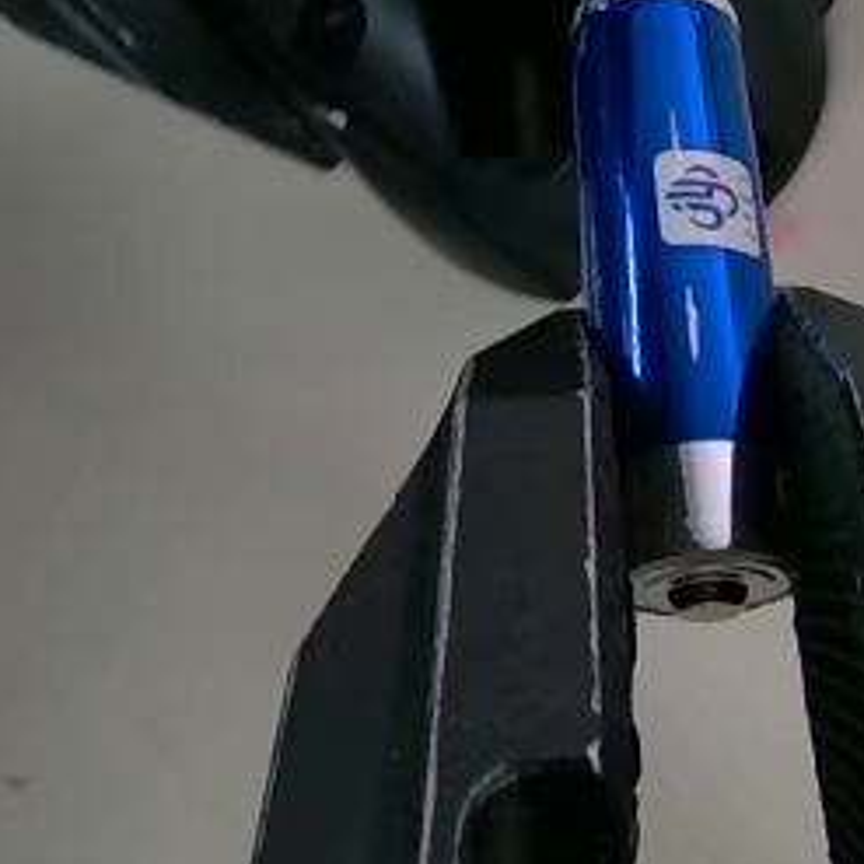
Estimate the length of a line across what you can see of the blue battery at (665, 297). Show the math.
Actual span ≈ 1.3 cm
Edges: (590, 305), (771, 286)
Span in pixels = √((771 − 590)² + (305 − 286)²) = 182 px
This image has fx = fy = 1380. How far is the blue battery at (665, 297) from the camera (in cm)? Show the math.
Distance = focal length × actual span / span in pixels = 1380 × 1.3 / 182 = 9.9 cm
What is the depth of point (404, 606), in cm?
6.6
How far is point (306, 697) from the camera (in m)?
0.06
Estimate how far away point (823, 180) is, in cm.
16.3
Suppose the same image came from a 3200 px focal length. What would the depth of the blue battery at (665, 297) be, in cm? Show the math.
Distance = focal length × actual span / span in pixels = 3200 × 1.3 / 182 = 22.9 cm
